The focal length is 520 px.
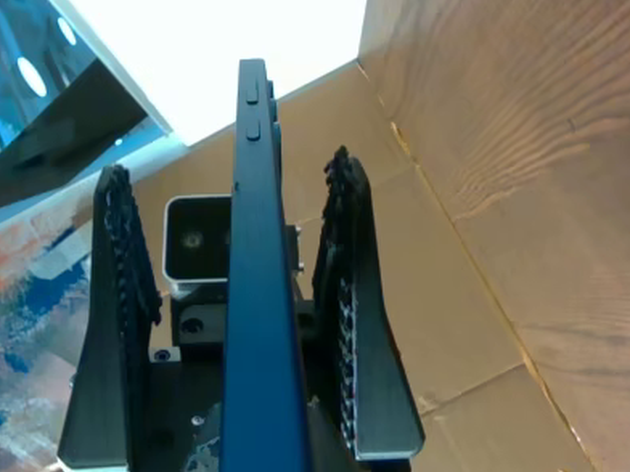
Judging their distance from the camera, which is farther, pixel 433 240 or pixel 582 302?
pixel 433 240

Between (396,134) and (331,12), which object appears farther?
(396,134)

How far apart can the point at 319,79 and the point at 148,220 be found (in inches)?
15.85

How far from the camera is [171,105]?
0.82 meters

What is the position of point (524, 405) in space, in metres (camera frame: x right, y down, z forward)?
(0.338, 0.277, 0.890)

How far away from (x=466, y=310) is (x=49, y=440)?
767mm

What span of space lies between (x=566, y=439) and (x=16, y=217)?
3.386 ft

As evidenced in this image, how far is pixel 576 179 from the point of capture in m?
0.52

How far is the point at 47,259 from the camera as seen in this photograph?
0.92 meters

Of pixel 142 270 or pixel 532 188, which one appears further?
pixel 532 188

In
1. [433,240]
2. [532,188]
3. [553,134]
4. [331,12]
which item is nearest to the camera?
[553,134]

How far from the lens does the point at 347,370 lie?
14.3 centimetres

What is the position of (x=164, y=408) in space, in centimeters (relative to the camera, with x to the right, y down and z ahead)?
(-4.5, 5.2, 15.0)

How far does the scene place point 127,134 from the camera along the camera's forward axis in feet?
2.94

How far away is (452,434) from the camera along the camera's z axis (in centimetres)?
88.8

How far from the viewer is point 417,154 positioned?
921 millimetres

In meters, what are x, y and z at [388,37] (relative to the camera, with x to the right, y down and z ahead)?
(0.103, -0.289, 0.783)

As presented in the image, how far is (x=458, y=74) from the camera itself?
24.95 inches

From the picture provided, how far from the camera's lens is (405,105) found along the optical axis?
85.0cm

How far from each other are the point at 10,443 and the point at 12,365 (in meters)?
0.14

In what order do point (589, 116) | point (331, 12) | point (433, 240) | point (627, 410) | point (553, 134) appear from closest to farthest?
point (589, 116)
point (553, 134)
point (627, 410)
point (331, 12)
point (433, 240)

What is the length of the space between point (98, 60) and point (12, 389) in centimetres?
61.9

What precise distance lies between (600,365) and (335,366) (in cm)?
61.1
